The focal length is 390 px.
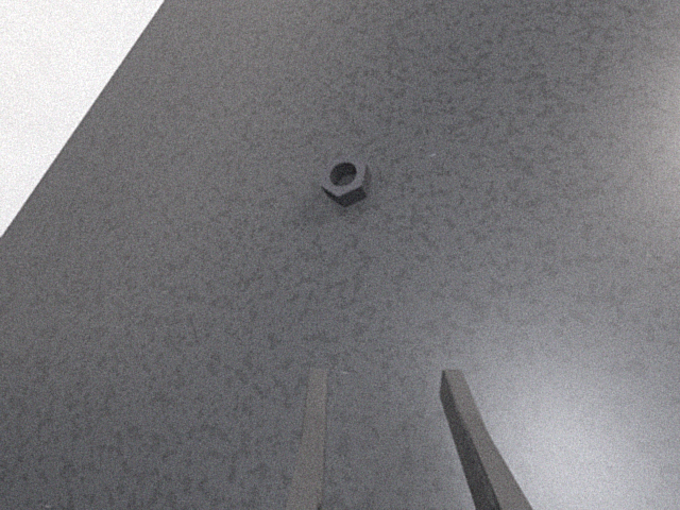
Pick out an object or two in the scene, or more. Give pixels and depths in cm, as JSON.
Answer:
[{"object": "nut", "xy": [342, 171], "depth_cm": 35.2}]

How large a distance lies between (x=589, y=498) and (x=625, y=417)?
0.052 meters

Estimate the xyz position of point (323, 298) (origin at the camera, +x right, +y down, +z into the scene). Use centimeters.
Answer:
(-1.4, 3.6, 31.9)

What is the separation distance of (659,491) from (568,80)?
299 millimetres

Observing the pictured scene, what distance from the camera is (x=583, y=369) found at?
245 mm

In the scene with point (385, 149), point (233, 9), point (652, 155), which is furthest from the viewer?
point (233, 9)

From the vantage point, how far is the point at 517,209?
11.69 inches

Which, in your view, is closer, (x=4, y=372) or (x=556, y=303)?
(x=556, y=303)

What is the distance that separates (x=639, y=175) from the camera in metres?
0.279

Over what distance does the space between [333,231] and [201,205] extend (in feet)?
0.505

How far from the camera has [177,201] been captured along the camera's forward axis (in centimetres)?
41.5

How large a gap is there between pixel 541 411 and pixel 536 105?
24.2 cm

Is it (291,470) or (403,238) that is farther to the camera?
(403,238)

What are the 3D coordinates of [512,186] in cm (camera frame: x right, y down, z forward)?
(13.6, -5.4, 30.5)

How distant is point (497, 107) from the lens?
1.105 ft

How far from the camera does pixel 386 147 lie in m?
0.358

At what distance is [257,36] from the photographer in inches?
18.97

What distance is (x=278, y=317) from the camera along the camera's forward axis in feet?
1.068
